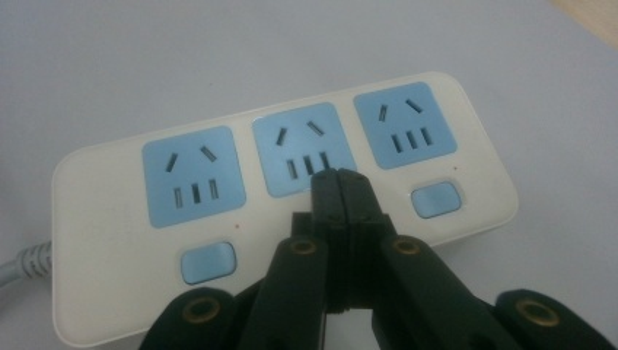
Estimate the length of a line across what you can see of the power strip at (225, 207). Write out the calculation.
Physical size ~ 16.3 cm
Opposite edges: (53, 257), (484, 134)
Size in the image = sqrt((484 - 53)**2 + (257 - 134)**2) = 448 px
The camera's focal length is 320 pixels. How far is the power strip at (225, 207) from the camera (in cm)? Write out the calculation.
Distance from the camera = focal length * physical size / size in the image = 320 * 16.3 / 448 = 11.6 cm
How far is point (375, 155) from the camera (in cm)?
12.2
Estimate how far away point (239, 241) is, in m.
0.109
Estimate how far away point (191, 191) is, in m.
0.114
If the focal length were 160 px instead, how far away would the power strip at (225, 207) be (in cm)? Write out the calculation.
Distance from the camera = focal length * physical size / size in the image = 160 * 16.3 / 448 = 5.8 cm
